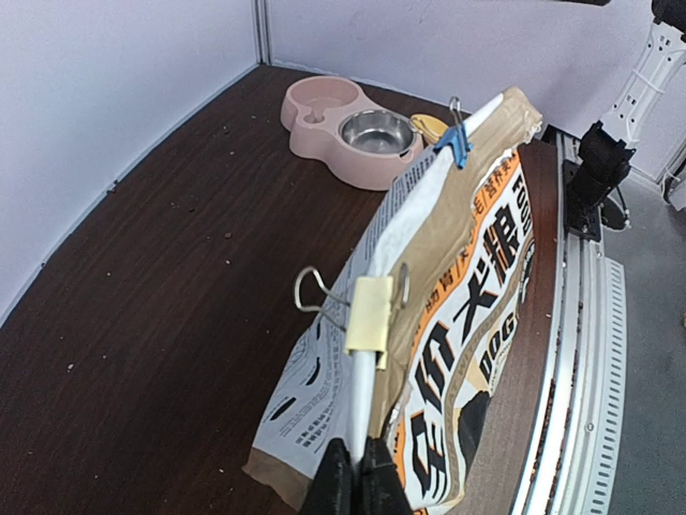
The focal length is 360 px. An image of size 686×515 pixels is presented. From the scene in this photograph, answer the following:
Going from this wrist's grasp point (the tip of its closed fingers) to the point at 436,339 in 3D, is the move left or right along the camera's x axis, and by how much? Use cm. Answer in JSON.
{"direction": "right", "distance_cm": 4.0}

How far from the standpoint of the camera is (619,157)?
413 mm

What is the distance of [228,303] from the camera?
1.346 ft

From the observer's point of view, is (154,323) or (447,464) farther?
(154,323)

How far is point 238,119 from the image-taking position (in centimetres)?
62.4

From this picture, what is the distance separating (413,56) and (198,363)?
711mm

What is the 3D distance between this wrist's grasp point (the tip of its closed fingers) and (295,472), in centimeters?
4.3

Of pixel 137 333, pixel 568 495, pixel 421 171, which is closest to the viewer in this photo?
pixel 421 171

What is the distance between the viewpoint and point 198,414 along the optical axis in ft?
1.097

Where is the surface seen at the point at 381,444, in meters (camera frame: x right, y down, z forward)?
(0.007, 0.045, 0.085)

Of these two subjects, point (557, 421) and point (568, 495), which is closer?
point (568, 495)

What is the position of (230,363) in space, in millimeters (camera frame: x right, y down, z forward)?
(-132, 102, 369)

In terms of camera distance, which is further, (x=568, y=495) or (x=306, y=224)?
(x=306, y=224)

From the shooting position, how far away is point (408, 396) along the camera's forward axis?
13.8 cm

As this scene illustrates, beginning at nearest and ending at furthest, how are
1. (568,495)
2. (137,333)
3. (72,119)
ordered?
(568,495)
(137,333)
(72,119)

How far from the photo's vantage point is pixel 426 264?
13.4 cm

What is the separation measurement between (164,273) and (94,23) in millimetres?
414

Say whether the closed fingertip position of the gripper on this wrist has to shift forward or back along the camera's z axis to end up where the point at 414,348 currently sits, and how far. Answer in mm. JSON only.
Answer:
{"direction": "forward", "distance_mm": 54}

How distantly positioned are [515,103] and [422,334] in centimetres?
14.8

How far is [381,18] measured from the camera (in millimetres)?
638

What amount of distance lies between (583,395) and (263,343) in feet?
1.261

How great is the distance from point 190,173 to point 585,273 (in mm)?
635

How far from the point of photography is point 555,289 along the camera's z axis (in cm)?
44.2

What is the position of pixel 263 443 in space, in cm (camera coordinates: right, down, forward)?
(-4.0, 7.8, 14.5)

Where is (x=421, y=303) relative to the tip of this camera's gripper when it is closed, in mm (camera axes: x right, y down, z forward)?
(25, -40, 42)

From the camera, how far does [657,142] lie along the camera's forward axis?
1.788 feet

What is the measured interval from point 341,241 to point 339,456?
397mm
